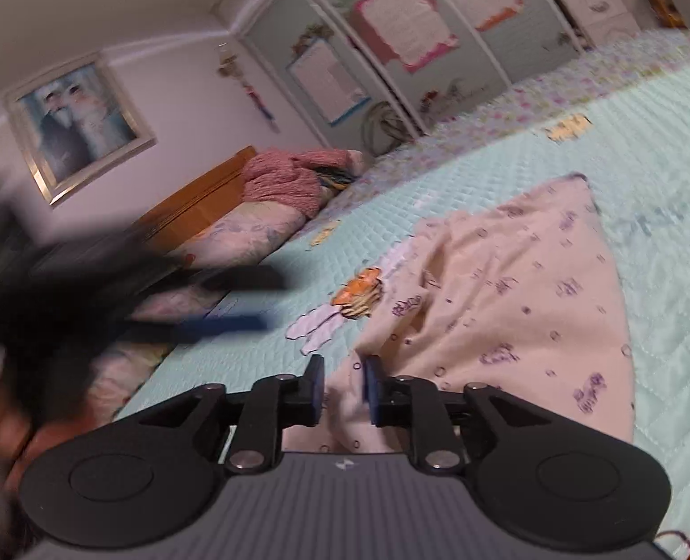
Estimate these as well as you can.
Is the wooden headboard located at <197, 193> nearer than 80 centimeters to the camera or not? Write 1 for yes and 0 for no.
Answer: 0
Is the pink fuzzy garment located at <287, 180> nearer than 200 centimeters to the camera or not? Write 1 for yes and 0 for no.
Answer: 1
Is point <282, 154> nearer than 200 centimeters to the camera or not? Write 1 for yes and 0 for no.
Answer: 1
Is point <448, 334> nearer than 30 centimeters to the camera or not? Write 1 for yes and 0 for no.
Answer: 1
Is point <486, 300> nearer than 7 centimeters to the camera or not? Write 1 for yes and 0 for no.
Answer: 0
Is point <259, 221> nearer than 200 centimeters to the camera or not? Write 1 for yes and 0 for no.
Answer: 1
